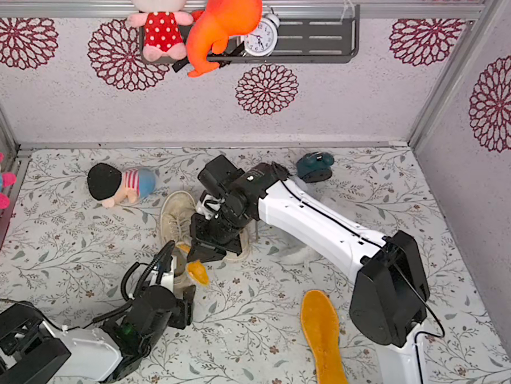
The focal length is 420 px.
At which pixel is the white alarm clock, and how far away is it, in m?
(259, 44), 0.919 m
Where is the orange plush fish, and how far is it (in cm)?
(234, 7), 84.4 cm
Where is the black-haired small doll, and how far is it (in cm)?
(110, 186), 104.9 cm
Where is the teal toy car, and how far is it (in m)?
(311, 167), 1.104 m
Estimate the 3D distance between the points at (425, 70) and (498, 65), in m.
0.176
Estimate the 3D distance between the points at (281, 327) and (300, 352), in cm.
6.1
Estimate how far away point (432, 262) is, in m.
0.996
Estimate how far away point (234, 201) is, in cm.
66.3
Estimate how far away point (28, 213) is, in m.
1.084
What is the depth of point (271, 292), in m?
0.952
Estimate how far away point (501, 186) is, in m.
0.945
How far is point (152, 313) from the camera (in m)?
0.684
